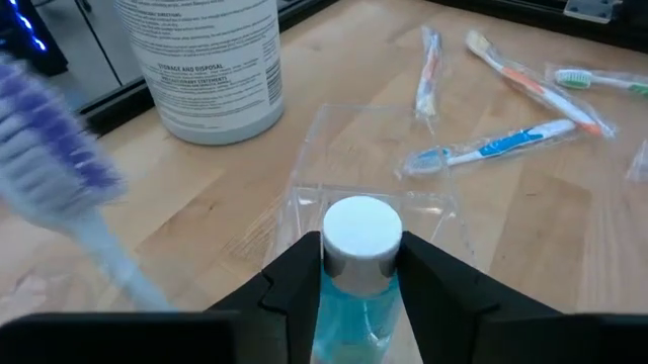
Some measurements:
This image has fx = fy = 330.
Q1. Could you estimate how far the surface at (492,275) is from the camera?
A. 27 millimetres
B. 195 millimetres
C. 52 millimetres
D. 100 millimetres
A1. B

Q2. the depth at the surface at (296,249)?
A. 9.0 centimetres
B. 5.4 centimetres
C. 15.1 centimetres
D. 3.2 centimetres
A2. A

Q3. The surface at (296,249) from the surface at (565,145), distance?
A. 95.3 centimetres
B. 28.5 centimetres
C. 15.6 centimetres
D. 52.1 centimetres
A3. B

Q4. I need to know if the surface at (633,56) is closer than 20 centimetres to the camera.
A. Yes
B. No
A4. B

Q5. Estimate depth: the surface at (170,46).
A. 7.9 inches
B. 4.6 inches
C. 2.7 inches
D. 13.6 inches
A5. A

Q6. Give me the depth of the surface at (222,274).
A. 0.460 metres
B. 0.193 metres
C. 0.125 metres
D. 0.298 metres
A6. B

